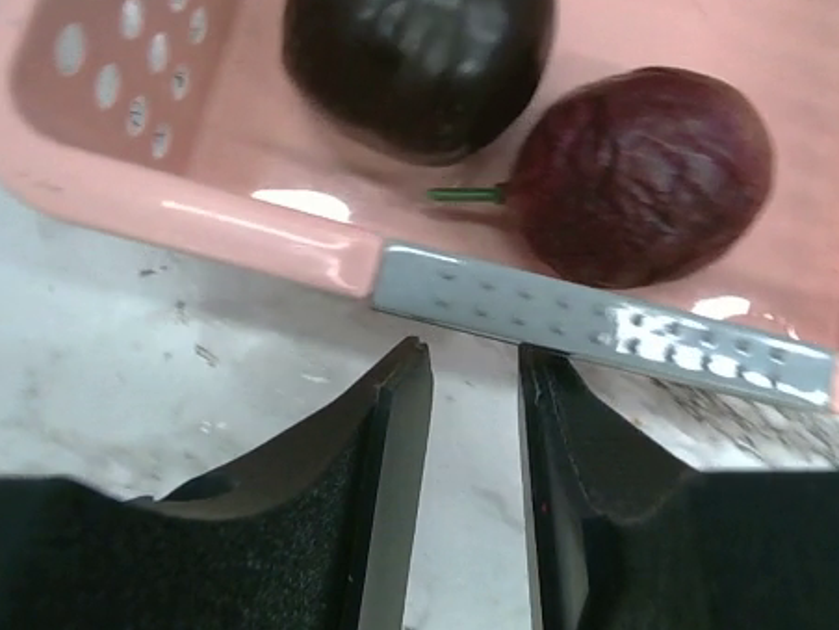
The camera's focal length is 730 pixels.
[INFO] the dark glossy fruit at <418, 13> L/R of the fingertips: left
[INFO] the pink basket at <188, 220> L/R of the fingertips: left
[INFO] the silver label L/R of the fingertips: right
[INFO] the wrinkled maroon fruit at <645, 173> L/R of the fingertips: right
